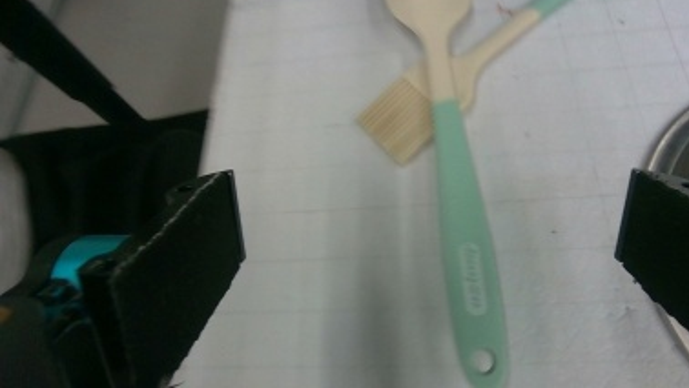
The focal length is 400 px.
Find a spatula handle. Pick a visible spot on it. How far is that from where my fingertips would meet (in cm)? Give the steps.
Where the fingertips would meet: at (417, 198), depth ≈ 11.2 cm
Spatula handle: at (465, 234), depth ≈ 15.1 cm
Forward = object depth - fingertip depth = 15.1 - 11.2 = 3.9 cm
Right of the fingertips ≈ 2.2 cm
Down from the fingertips ≈ 1.6 cm
Straight-line distance = sqrt(forward^2 + right^2 + down^2) = sqrt(3.9^2 + 2.2^2 + 1.6^2) = 4.8 cm
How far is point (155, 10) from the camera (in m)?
1.077
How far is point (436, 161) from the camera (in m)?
0.167
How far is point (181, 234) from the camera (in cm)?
6.5
